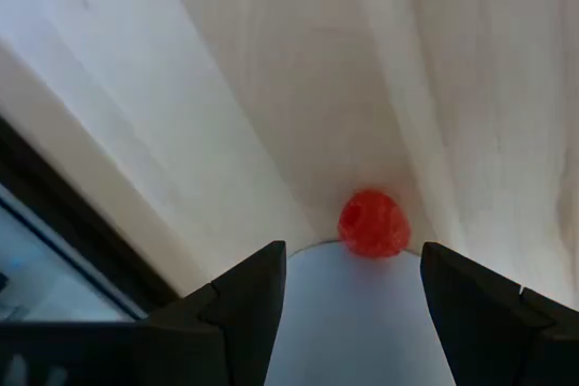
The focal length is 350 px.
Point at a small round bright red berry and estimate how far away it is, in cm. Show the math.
Location: (374, 224)
Edges: (338, 224), (409, 224)
Size in pixels = 409 − 338 = 71 px
Real size ≈ 2.6 cm
Depth = focal length × real size / size in pixels = 350 × 2.6 / 71 = 12.8 cm
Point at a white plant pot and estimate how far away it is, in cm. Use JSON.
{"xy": [347, 311], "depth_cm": 12.2}
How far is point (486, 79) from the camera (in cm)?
9.4
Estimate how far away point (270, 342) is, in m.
0.086
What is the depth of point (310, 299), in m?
0.128
